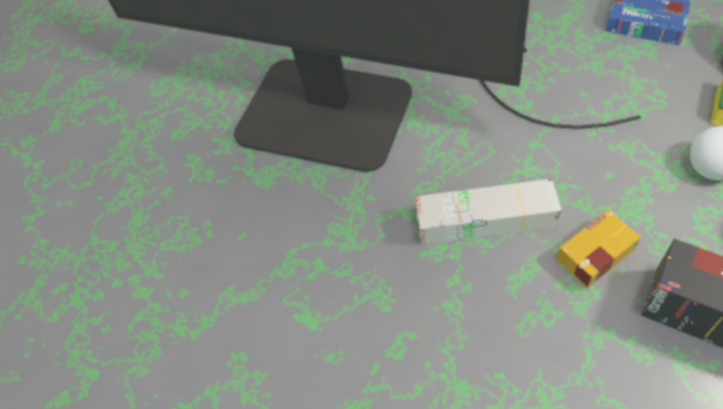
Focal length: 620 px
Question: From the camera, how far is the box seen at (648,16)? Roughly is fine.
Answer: ~90 centimetres.

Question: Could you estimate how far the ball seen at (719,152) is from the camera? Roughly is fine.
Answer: ~71 centimetres.

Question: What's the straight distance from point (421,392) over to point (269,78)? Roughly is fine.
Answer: ~52 centimetres.

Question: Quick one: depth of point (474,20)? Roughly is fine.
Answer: ~67 centimetres.

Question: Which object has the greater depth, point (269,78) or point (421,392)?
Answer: Point (269,78).

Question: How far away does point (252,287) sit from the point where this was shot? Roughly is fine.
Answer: ~76 centimetres.

